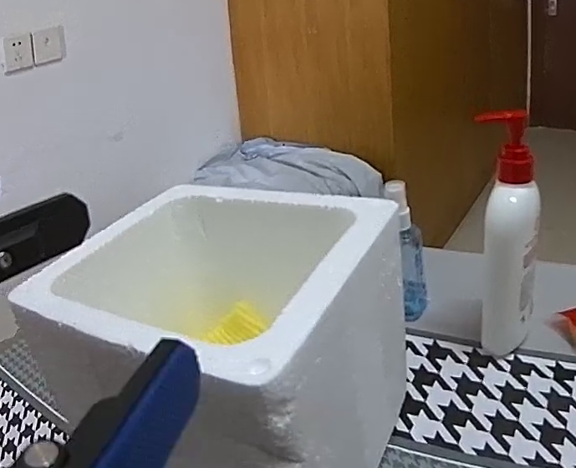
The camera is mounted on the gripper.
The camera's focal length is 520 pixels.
larger camera distance the spot at pixel x=233, y=287 or the spot at pixel x=108, y=180: The spot at pixel x=108, y=180
the spot at pixel x=148, y=460 depth value: 92 mm
the spot at pixel x=233, y=287 ↔ the spot at pixel x=108, y=180 distance: 1107 mm
the spot at pixel x=461, y=359 depth: 399 mm
the spot at pixel x=22, y=288 range from camera: 267 mm
